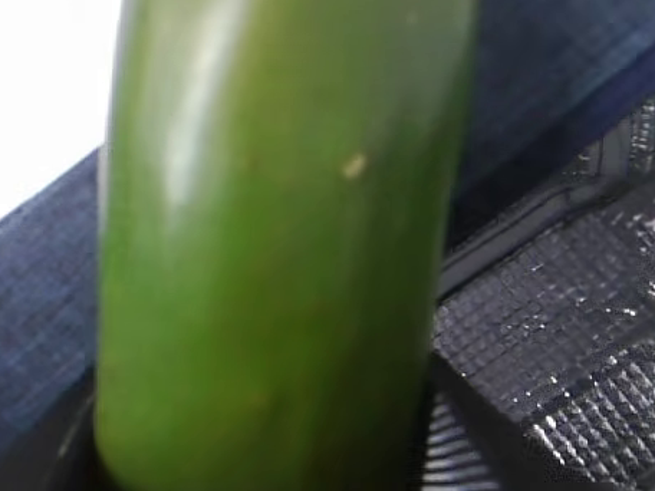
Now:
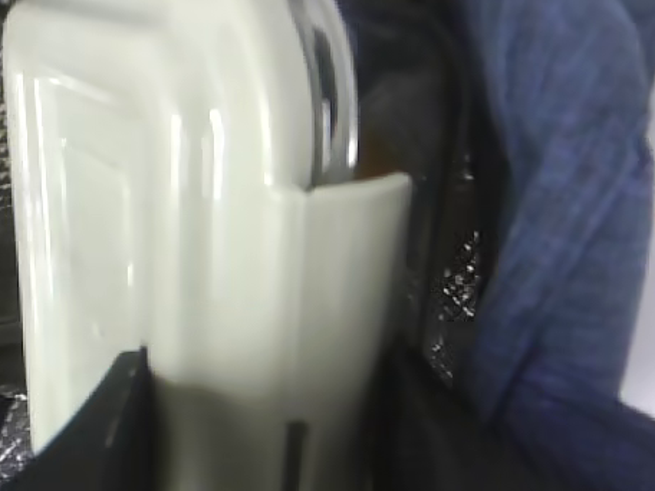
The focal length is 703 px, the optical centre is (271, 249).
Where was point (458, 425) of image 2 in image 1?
on the gripper
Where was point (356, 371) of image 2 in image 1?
moved
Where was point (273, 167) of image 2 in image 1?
out of view
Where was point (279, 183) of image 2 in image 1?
out of view
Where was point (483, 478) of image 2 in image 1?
on the gripper
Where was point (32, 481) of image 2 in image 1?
on the gripper
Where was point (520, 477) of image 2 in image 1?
on the gripper
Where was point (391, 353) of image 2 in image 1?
on the gripper
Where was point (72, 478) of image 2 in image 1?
on the gripper
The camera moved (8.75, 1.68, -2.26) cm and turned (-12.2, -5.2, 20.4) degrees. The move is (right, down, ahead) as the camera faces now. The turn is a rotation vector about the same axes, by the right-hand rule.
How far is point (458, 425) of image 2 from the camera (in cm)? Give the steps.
In image 1: it moves with the camera, so can't triangulate
Depth by eye ≈ 9.1 cm
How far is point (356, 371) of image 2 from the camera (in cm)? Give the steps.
In image 1: it moved, so can't triangulate
Depth by eye ≈ 9.6 cm
